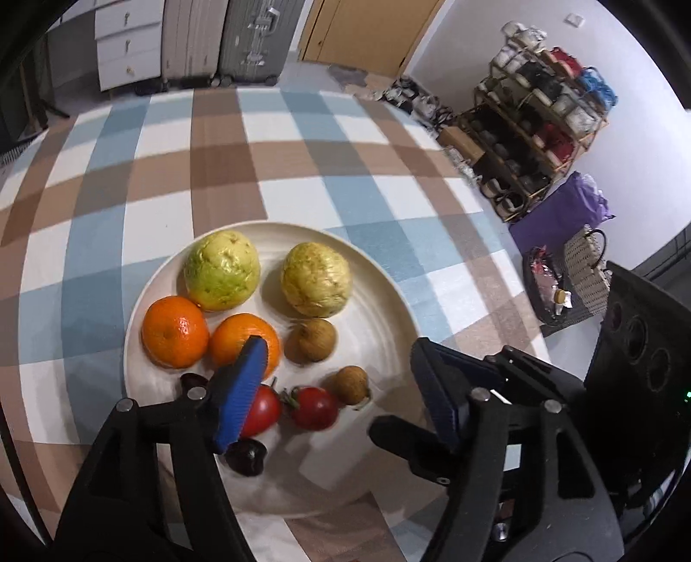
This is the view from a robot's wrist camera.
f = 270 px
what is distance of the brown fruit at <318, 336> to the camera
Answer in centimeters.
18.5cm.
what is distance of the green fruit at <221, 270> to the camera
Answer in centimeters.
16.1cm.
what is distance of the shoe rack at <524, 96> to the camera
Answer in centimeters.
107.2cm.
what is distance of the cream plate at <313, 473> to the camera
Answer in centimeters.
16.0cm.
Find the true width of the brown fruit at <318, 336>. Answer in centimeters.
2.8cm.
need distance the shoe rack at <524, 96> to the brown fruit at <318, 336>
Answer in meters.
1.856m.
